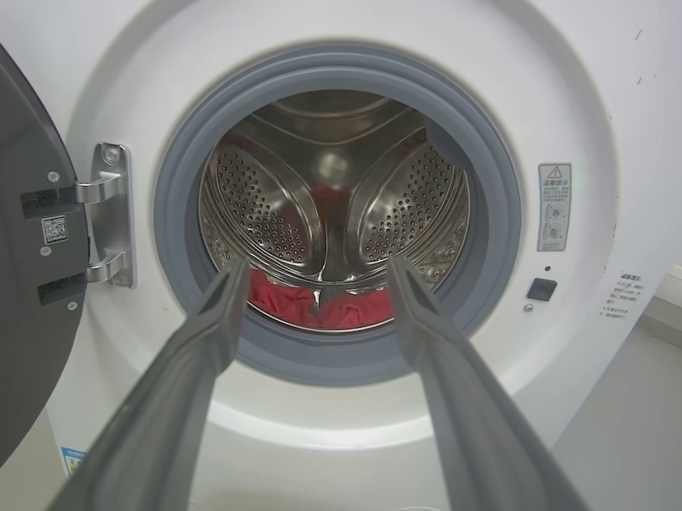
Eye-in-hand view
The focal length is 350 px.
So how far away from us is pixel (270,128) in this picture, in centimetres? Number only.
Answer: 63.7
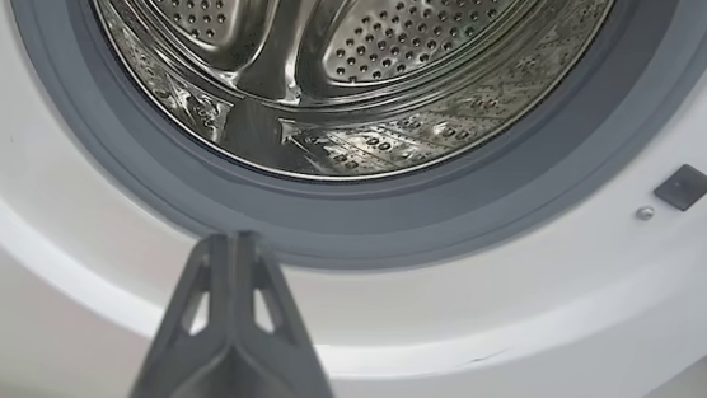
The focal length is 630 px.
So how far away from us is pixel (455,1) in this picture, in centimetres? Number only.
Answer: 70.7
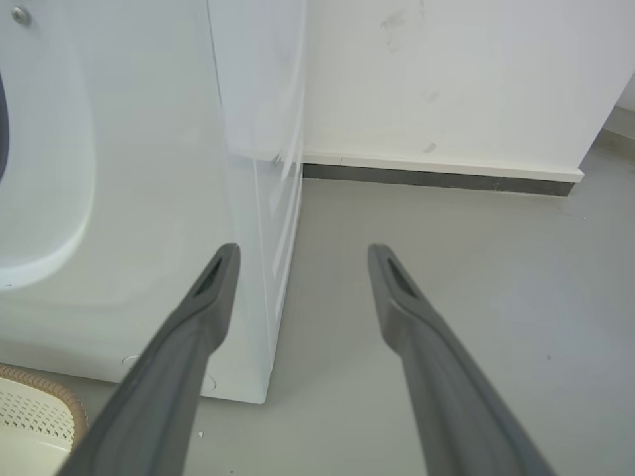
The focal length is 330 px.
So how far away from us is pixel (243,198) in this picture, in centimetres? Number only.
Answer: 22.4
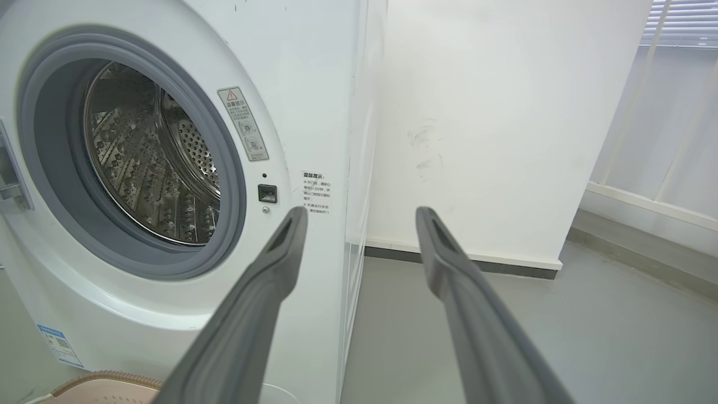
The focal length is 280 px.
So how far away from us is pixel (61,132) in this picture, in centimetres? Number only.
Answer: 39.8
